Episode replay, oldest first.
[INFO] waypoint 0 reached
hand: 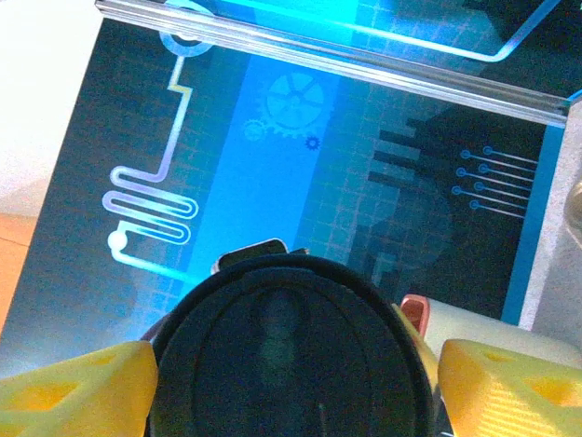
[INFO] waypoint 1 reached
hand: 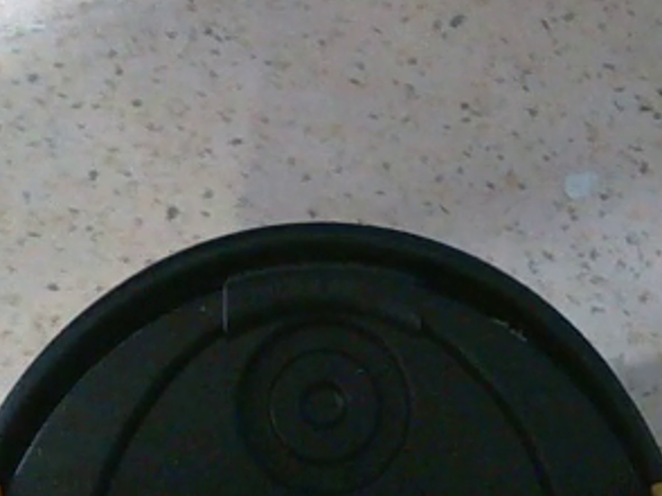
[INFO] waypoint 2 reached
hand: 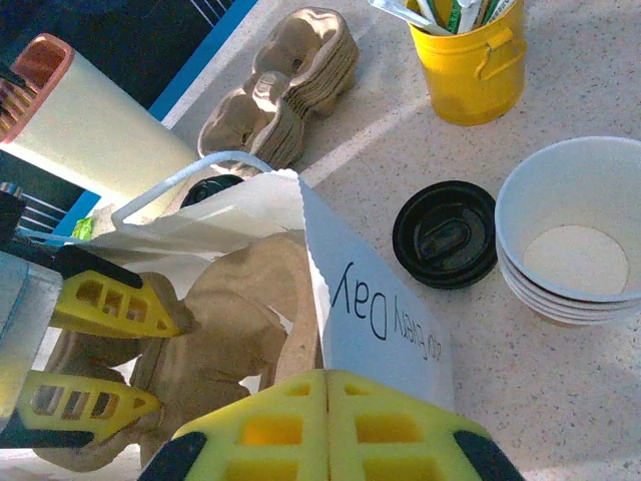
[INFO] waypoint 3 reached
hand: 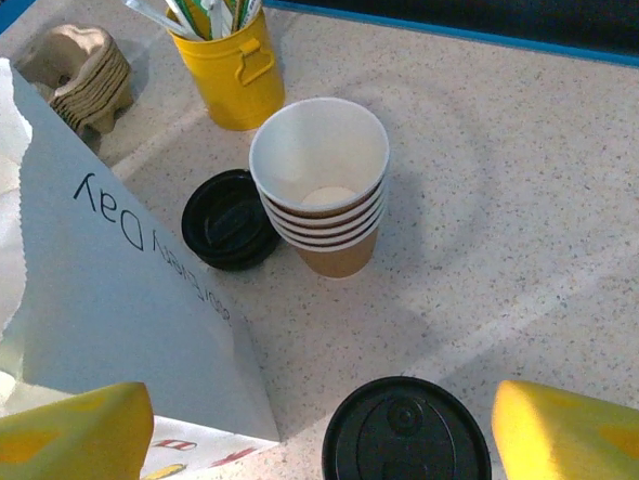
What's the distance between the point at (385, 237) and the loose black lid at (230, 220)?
approx. 14.2 cm
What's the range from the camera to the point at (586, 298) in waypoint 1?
approx. 24.1 cm
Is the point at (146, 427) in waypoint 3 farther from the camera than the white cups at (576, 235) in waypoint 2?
nope
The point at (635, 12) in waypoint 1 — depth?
approx. 26.8 cm
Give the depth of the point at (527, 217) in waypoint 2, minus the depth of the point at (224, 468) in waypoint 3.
-6.8 cm
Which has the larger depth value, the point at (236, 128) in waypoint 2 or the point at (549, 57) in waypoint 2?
the point at (236, 128) in waypoint 2
